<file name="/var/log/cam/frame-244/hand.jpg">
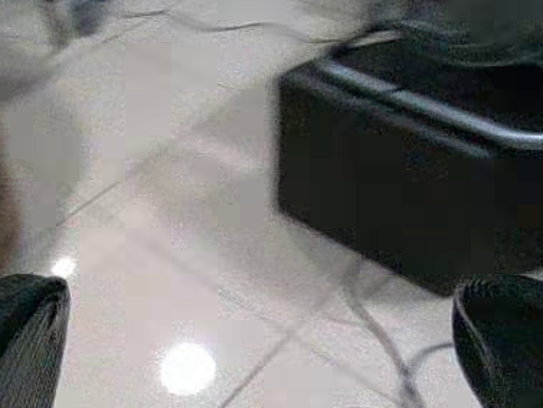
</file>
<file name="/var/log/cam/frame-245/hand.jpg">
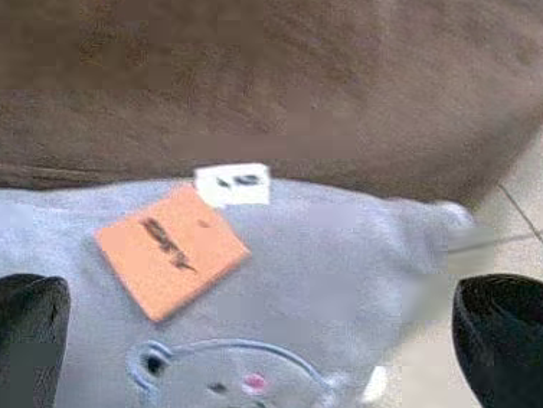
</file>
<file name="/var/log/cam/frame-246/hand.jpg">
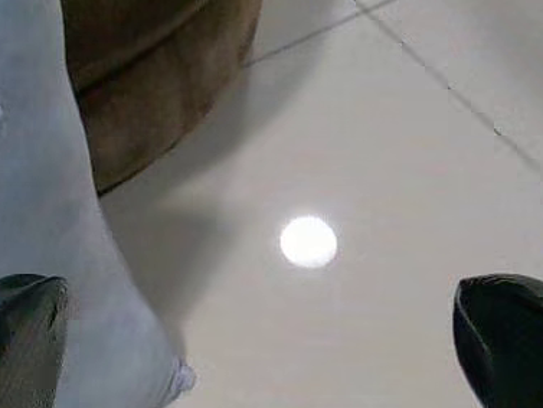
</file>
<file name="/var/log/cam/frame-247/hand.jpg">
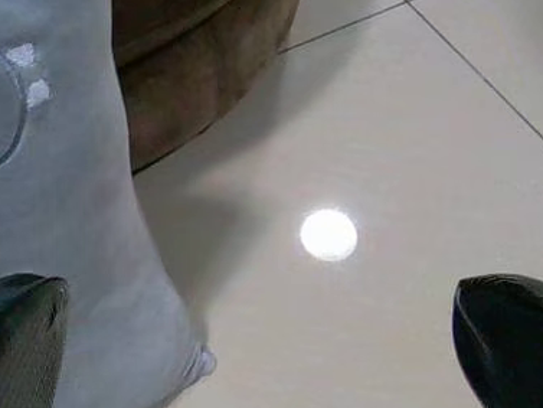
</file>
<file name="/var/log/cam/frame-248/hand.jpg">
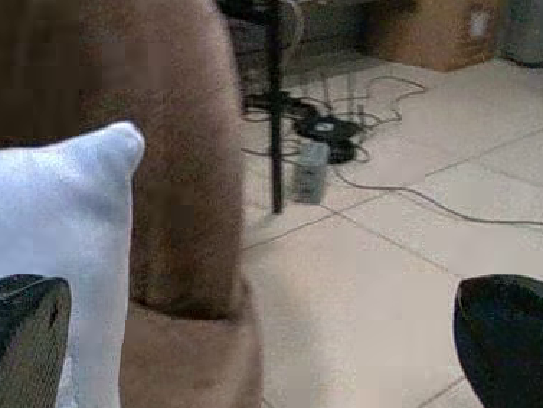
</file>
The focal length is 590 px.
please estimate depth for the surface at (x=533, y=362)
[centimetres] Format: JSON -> {"value_cm": 8.4}
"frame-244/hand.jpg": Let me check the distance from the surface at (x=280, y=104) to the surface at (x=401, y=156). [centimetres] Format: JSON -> {"value_cm": 23.5}
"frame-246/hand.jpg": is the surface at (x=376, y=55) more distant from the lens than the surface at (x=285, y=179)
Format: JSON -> {"value": true}
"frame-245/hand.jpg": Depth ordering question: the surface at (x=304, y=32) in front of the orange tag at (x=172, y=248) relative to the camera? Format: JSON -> {"value": false}
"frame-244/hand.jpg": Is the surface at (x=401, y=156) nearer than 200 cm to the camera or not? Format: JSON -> {"value": true}
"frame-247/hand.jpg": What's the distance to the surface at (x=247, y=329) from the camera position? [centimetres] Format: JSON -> {"value_cm": 50.0}
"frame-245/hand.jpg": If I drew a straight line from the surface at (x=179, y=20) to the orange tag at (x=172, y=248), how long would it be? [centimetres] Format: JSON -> {"value_cm": 14.6}
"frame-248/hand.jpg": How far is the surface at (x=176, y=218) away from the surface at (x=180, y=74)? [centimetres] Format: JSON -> {"value_cm": 12.1}
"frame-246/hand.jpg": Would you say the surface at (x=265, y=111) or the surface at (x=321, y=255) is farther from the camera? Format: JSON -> {"value": "surface at (x=265, y=111)"}
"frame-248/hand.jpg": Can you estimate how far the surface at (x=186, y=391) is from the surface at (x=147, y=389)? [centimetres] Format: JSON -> {"value_cm": 3.2}
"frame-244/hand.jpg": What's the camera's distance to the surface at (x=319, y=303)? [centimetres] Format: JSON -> {"value_cm": 105.1}
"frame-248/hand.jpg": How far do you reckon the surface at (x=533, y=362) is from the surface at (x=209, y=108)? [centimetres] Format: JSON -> {"value_cm": 42.9}
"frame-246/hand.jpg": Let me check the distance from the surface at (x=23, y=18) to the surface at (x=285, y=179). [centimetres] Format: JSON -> {"value_cm": 38.2}
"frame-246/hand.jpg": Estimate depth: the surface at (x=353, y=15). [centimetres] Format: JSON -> {"value_cm": 74.1}
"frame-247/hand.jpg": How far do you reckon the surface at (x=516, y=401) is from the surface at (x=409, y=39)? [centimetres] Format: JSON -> {"value_cm": 66.9}
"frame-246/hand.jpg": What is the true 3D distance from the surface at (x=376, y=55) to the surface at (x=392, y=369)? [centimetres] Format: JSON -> {"value_cm": 37.7}
